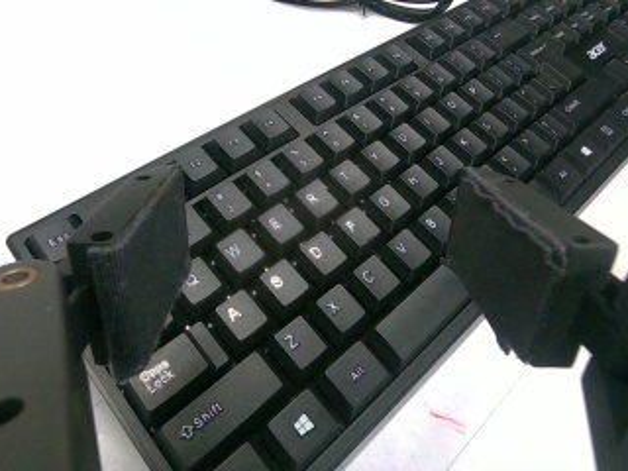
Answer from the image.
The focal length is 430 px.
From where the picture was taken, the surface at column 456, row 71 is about 22.5 cm away.
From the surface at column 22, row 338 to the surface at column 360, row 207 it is 13.4 cm.
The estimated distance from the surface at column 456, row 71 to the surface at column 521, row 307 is 17.3 cm.
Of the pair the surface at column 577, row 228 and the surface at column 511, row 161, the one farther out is the surface at column 511, row 161.
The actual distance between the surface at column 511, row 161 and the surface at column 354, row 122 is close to 7.4 cm.
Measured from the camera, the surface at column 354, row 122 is 19.1 cm away.
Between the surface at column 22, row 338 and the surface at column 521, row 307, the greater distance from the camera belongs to the surface at column 521, row 307.
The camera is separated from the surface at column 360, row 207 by 17.5 cm.
